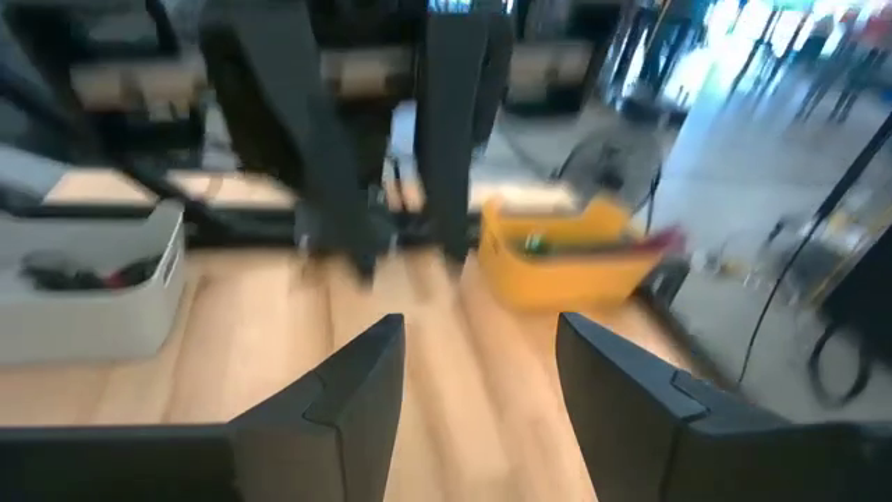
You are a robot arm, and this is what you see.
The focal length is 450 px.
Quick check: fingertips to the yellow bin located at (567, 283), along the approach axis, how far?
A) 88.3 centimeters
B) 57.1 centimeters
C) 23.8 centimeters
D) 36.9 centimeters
D)
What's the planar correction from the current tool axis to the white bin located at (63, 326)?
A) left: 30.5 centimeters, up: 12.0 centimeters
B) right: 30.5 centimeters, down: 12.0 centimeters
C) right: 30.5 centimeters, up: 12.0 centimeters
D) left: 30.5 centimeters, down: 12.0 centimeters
D)
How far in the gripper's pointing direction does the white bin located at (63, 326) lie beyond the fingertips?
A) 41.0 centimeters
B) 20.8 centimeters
B)
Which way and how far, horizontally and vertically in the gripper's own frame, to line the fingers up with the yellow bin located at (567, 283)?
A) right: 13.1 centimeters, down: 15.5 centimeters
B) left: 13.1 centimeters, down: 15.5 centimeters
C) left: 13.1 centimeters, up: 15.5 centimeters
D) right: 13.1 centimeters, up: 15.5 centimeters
A)
